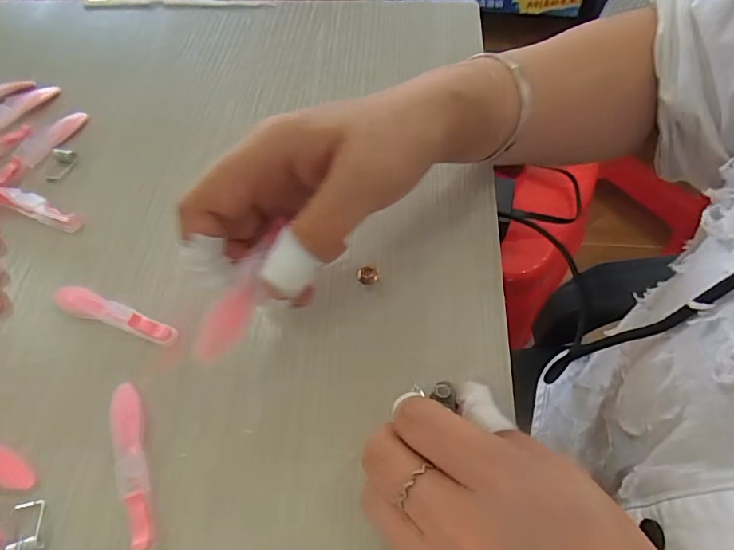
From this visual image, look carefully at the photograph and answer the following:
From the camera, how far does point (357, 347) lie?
255 millimetres

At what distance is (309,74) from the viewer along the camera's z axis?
416 mm

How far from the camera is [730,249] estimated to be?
0.210m

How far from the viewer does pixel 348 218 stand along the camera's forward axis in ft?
0.622

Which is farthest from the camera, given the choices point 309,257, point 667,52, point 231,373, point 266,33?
point 266,33

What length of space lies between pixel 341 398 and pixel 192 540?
0.288 feet

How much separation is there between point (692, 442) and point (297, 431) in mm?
165

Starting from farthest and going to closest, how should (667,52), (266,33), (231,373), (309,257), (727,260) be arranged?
(266,33), (667,52), (231,373), (727,260), (309,257)

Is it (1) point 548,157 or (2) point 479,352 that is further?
(1) point 548,157

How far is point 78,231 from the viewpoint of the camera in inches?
11.75

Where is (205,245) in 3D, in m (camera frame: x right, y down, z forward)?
(-0.060, -0.011, 0.183)

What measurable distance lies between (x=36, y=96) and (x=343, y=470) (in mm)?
341

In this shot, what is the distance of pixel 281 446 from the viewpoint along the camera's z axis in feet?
0.761

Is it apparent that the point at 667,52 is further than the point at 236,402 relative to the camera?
Yes

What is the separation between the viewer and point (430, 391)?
9.61 inches

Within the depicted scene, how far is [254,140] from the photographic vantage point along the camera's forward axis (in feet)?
0.584

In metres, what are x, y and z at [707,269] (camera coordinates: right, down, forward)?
(0.151, -0.003, 0.219)

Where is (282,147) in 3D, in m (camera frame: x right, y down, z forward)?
(-0.031, -0.047, 0.181)

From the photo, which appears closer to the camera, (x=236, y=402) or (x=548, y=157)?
(x=236, y=402)

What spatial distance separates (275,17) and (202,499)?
36.8 centimetres

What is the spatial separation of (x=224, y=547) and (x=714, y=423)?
20.3 cm

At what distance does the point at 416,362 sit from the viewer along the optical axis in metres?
0.253

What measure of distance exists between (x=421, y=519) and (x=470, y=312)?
12.4 centimetres
